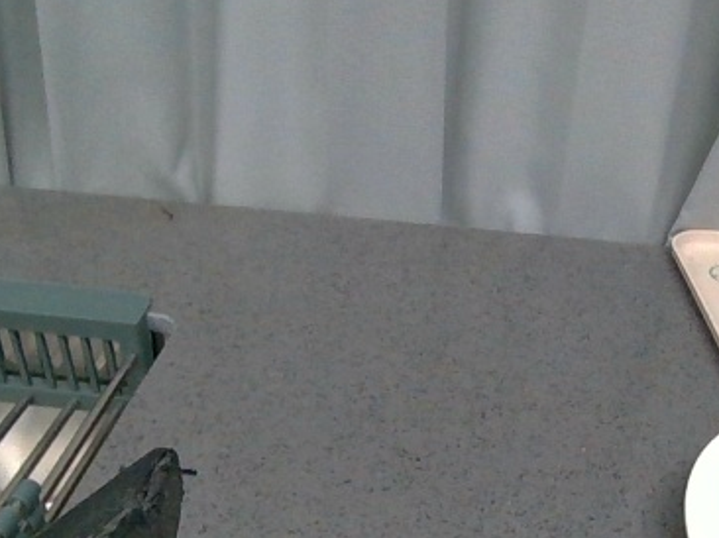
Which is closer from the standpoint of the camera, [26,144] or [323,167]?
[323,167]

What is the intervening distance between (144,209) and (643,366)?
459 millimetres

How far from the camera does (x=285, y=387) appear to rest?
1.652ft

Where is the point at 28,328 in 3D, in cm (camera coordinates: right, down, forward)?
(-23.8, 4.5, 58.6)

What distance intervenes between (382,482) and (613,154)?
365mm

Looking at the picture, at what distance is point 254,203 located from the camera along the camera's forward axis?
72.7cm

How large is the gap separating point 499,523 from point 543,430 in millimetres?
84

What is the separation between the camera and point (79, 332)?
0.579 meters

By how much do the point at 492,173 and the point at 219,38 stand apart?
0.248m

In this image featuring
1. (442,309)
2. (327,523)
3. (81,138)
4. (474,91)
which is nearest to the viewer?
(327,523)

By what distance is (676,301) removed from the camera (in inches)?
23.82

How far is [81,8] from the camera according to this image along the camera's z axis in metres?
0.663

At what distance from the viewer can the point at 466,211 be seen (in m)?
0.700

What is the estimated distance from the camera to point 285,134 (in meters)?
0.686

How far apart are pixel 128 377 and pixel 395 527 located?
0.269 metres

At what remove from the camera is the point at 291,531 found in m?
0.396

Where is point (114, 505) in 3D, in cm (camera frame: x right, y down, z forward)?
(-2.6, 2.5, 8.4)

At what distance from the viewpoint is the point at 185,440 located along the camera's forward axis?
18.07 inches

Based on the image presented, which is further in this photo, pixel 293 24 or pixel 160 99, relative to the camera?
pixel 160 99

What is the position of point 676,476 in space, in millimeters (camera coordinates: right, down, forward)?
(184, 120, 434)

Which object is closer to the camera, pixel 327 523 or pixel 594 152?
pixel 327 523

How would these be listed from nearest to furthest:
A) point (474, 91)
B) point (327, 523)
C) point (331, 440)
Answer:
point (327, 523) → point (331, 440) → point (474, 91)

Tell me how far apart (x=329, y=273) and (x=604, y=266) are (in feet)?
0.758
